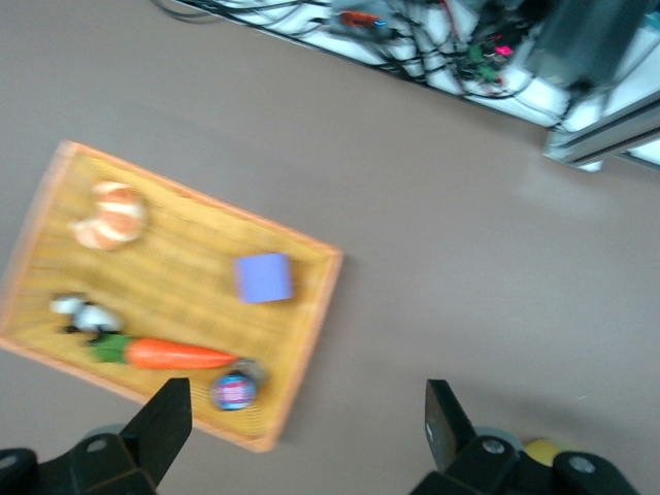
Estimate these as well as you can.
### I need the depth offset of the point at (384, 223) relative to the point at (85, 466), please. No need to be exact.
498mm more distance.

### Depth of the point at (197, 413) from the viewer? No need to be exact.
I'd say 530mm.

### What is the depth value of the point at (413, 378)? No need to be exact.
The point at (413, 378) sits about 588mm away.

